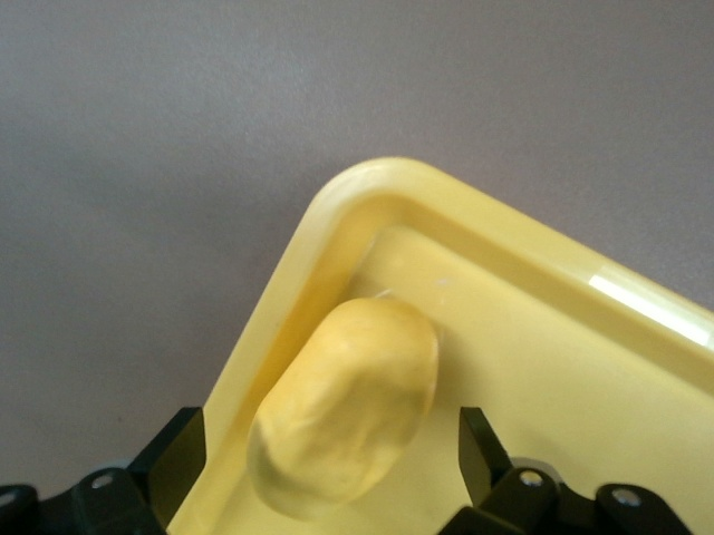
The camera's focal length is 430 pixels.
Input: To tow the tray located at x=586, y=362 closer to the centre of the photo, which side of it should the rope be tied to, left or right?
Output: left
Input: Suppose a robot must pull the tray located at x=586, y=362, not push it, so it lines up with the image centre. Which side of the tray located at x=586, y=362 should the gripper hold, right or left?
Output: left
